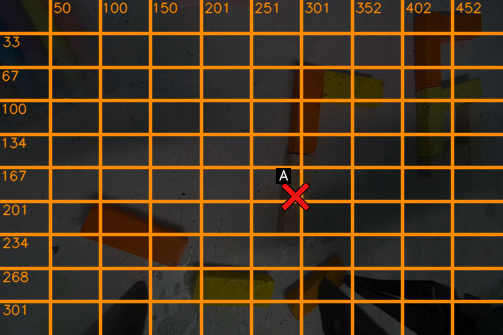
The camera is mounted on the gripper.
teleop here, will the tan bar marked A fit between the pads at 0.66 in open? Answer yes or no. no
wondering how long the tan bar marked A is 3.5 in
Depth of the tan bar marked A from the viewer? 8.7 in
